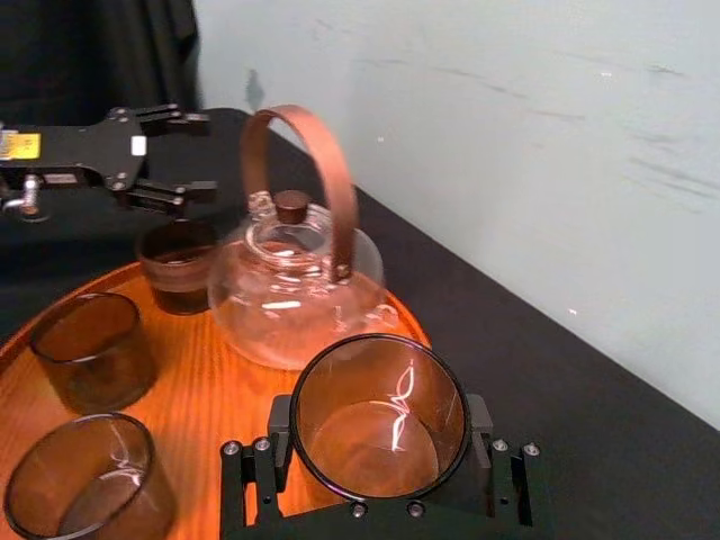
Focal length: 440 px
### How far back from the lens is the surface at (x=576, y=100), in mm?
approx. 333 millimetres

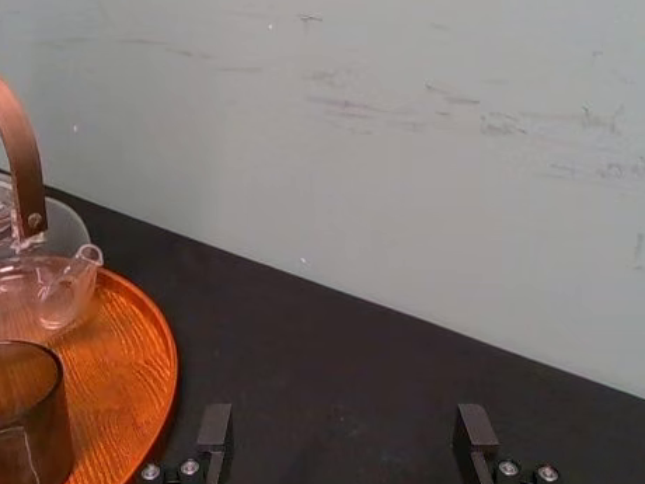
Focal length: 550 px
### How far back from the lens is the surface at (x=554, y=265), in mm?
approx. 396 millimetres

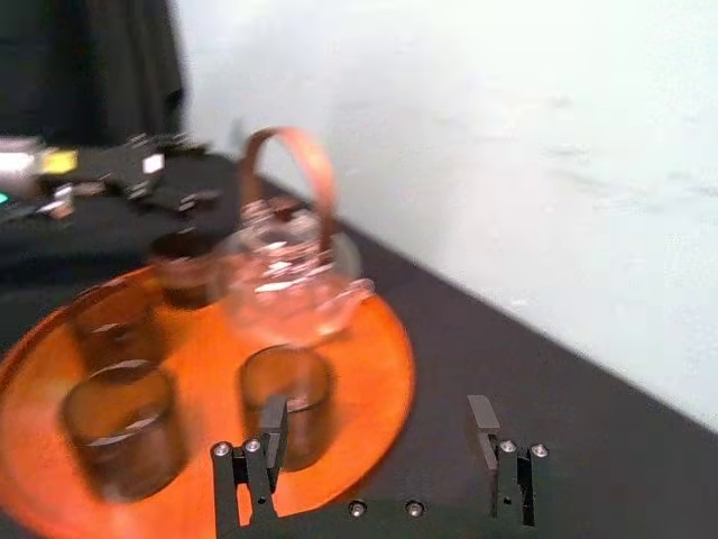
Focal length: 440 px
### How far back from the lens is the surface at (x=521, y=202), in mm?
approx. 440 millimetres

